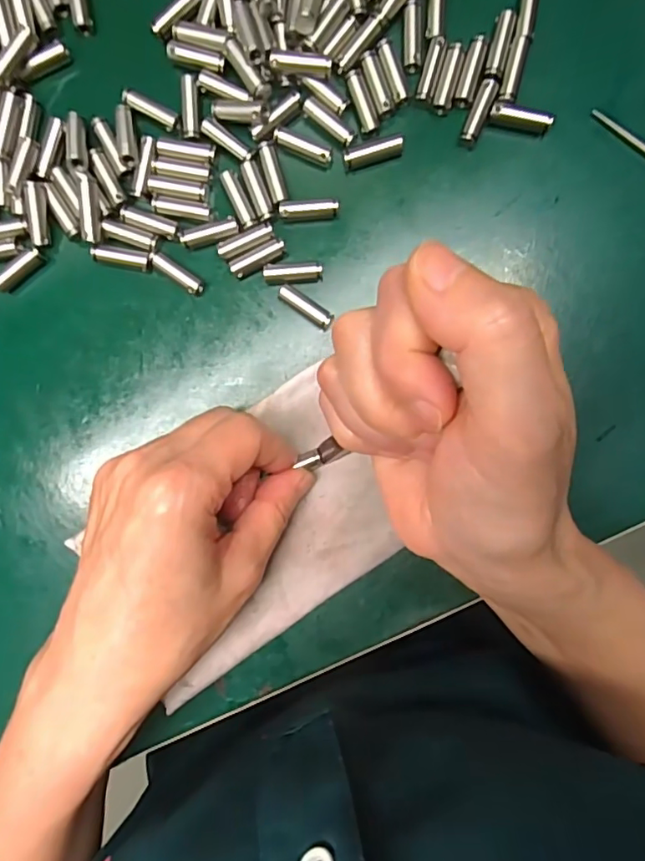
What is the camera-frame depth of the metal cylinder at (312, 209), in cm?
22.2
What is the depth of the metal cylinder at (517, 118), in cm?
21.4
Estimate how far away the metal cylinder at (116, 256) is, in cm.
22.7
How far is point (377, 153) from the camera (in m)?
0.215
